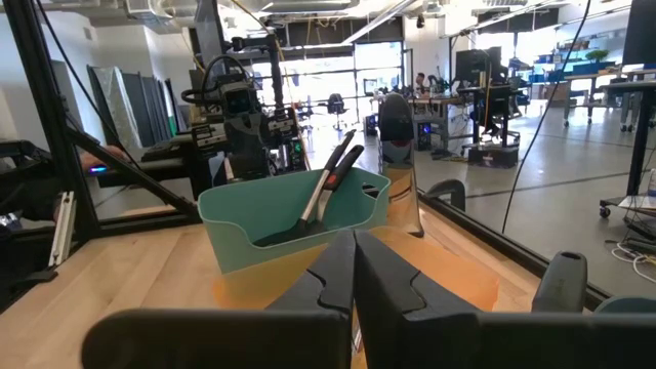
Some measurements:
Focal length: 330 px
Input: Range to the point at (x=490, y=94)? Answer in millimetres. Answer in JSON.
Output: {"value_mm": 3606}
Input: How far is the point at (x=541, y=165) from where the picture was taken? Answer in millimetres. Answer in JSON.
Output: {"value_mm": 3737}
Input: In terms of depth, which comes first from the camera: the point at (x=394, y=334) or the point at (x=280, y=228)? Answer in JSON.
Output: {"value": "point at (x=394, y=334)"}
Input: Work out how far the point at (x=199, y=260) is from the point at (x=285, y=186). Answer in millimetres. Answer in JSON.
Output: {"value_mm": 195}
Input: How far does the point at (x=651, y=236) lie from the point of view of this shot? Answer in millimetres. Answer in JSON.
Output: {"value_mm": 2055}
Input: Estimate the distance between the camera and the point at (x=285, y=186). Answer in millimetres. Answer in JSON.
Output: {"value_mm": 596}
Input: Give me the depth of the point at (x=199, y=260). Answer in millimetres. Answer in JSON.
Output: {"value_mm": 565}
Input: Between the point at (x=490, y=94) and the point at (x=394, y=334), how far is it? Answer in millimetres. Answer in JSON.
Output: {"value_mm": 4105}
